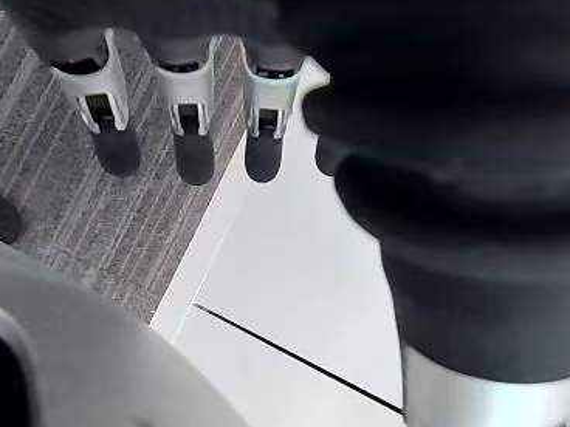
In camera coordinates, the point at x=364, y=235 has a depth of 41.9 centimetres.
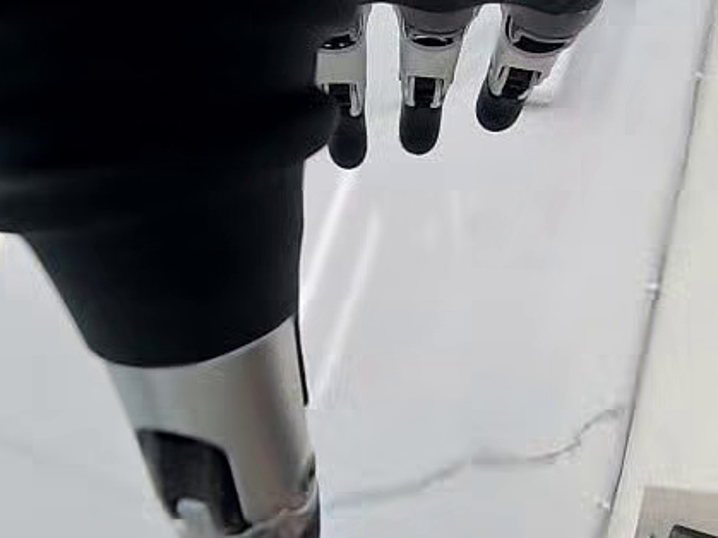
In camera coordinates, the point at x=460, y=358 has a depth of 47.8 centimetres.
